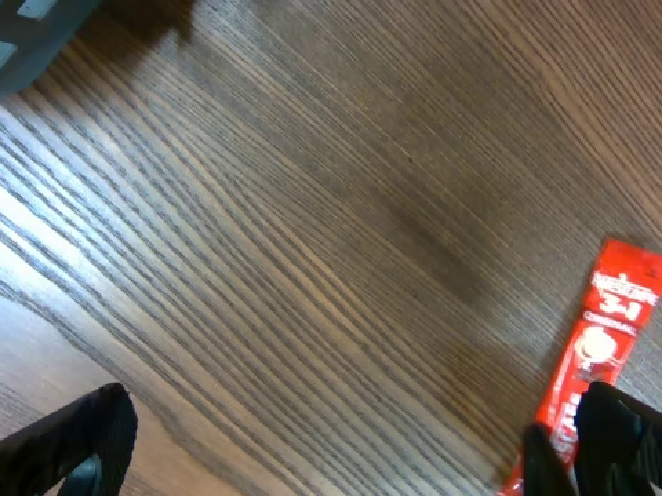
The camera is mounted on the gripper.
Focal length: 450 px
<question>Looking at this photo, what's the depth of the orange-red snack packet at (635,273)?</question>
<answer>8.5in</answer>
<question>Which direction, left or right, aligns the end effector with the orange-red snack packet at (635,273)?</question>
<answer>right</answer>
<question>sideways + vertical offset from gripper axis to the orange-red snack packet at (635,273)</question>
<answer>5.3in right, 1.3in down</answer>
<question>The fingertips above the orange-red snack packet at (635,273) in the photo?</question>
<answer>no</answer>
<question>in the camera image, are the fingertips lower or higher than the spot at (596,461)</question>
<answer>higher</answer>
